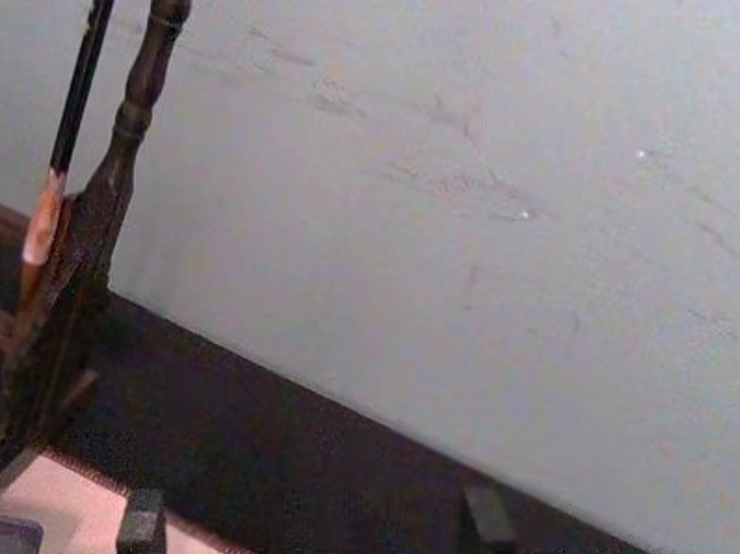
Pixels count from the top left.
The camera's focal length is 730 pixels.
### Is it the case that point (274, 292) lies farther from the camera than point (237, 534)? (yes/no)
yes

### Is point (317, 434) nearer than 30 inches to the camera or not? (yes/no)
yes

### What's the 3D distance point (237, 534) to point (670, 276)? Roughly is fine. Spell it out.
ten inches

